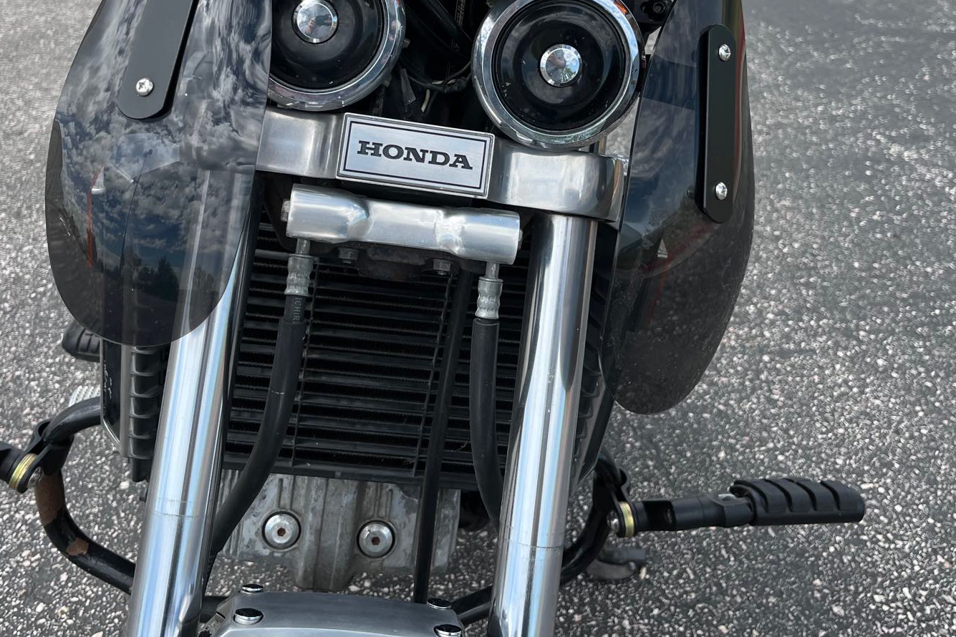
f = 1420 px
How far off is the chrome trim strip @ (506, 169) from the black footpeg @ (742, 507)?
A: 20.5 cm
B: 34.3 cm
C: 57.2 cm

B

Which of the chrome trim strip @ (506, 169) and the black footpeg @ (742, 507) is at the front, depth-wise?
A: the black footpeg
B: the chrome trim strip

B

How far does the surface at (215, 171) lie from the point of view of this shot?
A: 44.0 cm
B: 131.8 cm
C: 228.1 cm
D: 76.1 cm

D

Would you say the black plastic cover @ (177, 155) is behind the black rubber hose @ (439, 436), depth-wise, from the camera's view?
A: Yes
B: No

B

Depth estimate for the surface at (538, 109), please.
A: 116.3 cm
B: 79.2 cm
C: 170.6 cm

B

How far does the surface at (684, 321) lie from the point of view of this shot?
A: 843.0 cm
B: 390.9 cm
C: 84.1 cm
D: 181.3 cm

C

